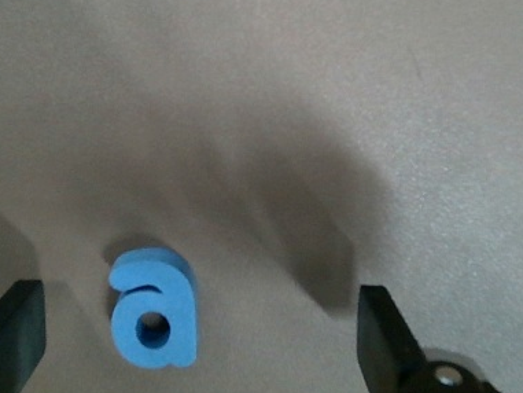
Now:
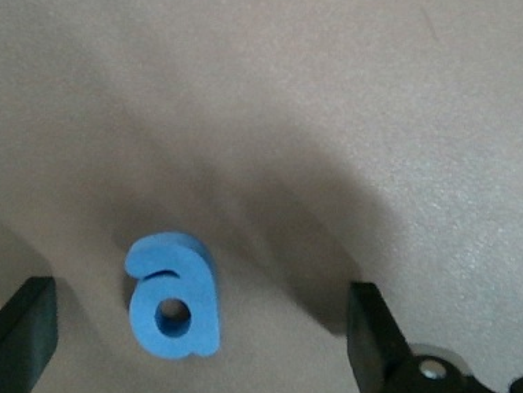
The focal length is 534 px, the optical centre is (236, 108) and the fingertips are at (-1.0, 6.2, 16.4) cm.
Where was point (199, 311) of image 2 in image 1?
[178, 325]
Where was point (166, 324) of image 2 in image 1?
[147, 335]
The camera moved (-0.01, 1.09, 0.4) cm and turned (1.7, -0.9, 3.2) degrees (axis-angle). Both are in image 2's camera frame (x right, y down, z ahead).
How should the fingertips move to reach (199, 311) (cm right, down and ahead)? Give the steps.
Match in image 1: (178, 325)
Lens distortion: small
Corrected for the turn = (178, 325) rotated by (-1.7, 0.9, -3.2) degrees = (199, 346)
Parallax in y = 346 − 311 = 35 px
Pixels from centre = 346 − 108 = 238 px
Depth = (focal length × move down − pixels from centre × move ahead) ÷ parallax = (534 × 1.09 − 238 × 0.4) ÷ 35 = (582.06 − 95.2) ÷ 35 = 486.86 ÷ 35 = 13.9 cm
Right of the camera = (x − centre x) × depth ÷ focal length = (199 − 236) × 13.9 ÷ 534 = -1.0 cm
Down from the camera = (y − centre y) × depth ÷ focal length = (311 − 108) × 13.9 ÷ 534 = 5.3 cm
From the fingertips = (right, down, depth) − fingertips = (-1.0, 5.3, 13.9) − (-1.0, 6.2, 16.4) = (0.0, -0.9, -2.5) cm
Would the fingertips close on that exact spot? maybe
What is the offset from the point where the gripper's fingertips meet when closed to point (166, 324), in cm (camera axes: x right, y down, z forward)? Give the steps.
Match in image 1: (147, 335)
Lens distortion: small
Corrected for the turn = (147, 335) rotated by (-1.7, 0.9, -3.2) degrees = (168, 358)
Parallax in y = 358 − 324 = 34 px
Pixels from centre = 358 − 108 = 250 px
Depth = (focal length × move down − pixels from centre × move ahead) ÷ parallax = (534 × 1.09 − 250 × 0.4) ÷ 34 = (582.06 − 100) ÷ 34 = 482.06 ÷ 34 = 14.2 cm
Right of the camera = (x − centre x) × depth ÷ focal length = (166 − 236) × 14.2 ÷ 534 = -1.9 cm
Down from the camera = (y − centre y) × depth ÷ focal length = (324 − 108) × 14.2 ÷ 534 = 5.7 cm
From the fingertips = (right, down, depth) − fingertips = (-1.9, 5.7, 14.2) − (-1.0, 6.2, 16.4) = (-0.9, -0.5, -2.2) cm
Would the fingertips close on that exact spot? yes
